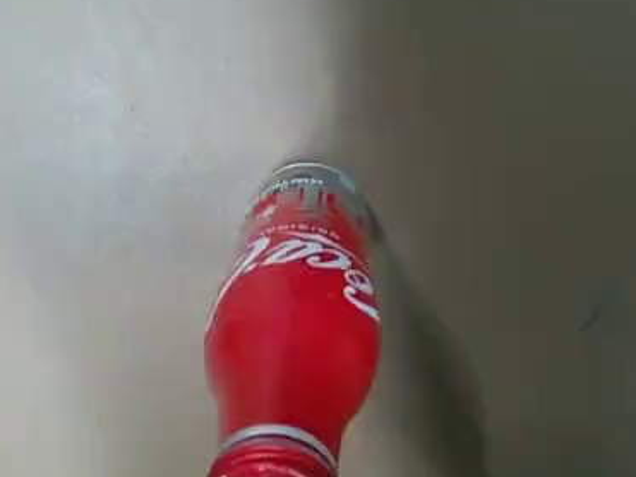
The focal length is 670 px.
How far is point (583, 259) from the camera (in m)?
0.28
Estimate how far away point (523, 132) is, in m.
0.26
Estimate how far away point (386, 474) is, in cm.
35.1
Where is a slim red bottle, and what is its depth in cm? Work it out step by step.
Pixel: (294, 330)
Edges: (206, 357), (366, 395)
Size in the image = sqrt((366 - 206)**2 + (395 - 357)**2) = 164 px
Actual size ~ 4.4 cm
Distance = focal length * actual size / size in the image = 670 * 4.4 / 164 = 18.0 cm
